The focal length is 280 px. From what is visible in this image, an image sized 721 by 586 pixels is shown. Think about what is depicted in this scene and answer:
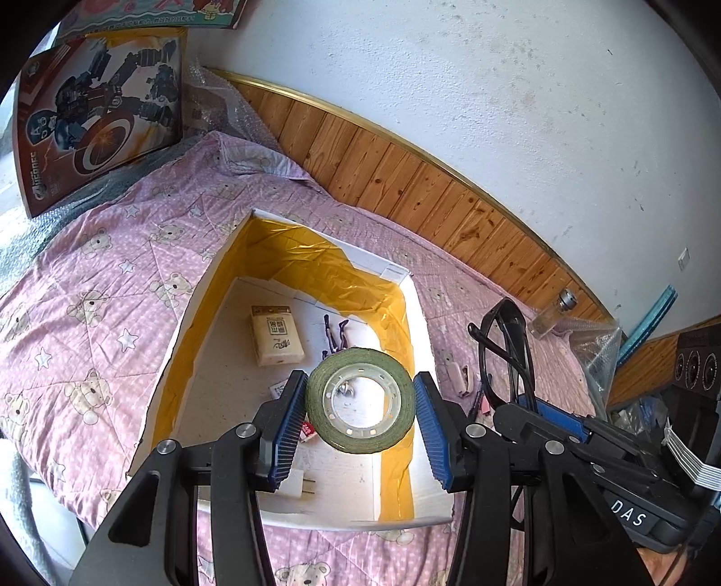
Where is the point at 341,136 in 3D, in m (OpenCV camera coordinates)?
(-0.046, -0.425, 0.602)

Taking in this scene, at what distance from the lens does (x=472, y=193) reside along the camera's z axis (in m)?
0.65

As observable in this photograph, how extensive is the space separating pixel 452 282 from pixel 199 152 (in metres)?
0.71

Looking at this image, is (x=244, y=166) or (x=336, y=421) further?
(x=244, y=166)

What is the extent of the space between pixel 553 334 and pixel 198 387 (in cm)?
109.4

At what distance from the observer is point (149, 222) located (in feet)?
1.14

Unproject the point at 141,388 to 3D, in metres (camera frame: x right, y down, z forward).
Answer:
(-0.228, 0.086, 0.213)

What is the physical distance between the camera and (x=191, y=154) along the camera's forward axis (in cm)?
48.2

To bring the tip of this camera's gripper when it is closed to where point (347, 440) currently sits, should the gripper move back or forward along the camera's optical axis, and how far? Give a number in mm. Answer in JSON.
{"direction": "back", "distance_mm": 25}

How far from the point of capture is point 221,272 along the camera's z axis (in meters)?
0.27

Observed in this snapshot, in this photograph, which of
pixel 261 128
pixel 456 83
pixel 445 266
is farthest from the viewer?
pixel 445 266

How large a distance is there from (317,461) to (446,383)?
0.856 ft

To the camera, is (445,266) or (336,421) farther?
(445,266)

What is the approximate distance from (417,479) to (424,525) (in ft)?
0.21

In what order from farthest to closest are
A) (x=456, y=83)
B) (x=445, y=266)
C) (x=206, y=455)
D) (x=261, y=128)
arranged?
(x=445, y=266)
(x=261, y=128)
(x=456, y=83)
(x=206, y=455)

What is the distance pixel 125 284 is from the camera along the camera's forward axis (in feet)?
0.89

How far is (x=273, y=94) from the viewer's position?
53.5 centimetres

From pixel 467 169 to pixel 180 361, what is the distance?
0.72m

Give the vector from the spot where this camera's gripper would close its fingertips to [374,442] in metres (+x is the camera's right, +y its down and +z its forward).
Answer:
(0.006, 0.023, -0.024)

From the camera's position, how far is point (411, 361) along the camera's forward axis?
0.969ft

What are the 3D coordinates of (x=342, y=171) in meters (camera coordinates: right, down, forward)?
(-0.047, -0.351, 0.662)

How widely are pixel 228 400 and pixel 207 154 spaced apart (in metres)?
0.56

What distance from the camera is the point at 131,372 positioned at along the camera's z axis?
0.22m

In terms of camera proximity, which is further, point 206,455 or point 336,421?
point 336,421

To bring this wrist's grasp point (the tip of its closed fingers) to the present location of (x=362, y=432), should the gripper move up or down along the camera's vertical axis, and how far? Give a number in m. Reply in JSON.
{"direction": "down", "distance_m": 0.019}

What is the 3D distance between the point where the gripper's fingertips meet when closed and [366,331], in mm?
291

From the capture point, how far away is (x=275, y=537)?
18.2cm
